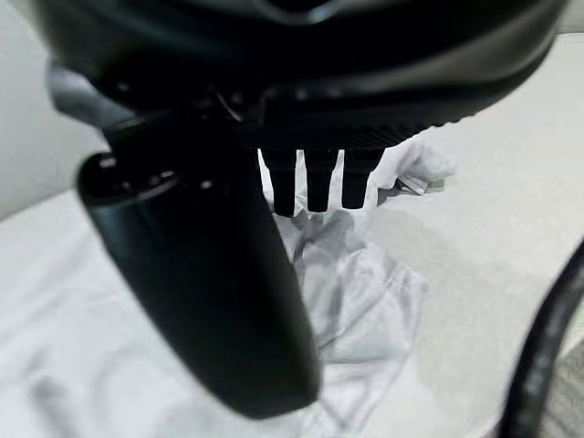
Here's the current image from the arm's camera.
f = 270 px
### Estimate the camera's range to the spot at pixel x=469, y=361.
about 7.8 inches

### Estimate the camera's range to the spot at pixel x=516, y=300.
about 8.7 inches

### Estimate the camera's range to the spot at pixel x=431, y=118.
about 2.5 inches

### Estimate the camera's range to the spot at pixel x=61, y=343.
about 9.8 inches

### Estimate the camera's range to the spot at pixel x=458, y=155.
about 13.3 inches

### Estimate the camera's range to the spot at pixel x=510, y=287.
about 9.0 inches

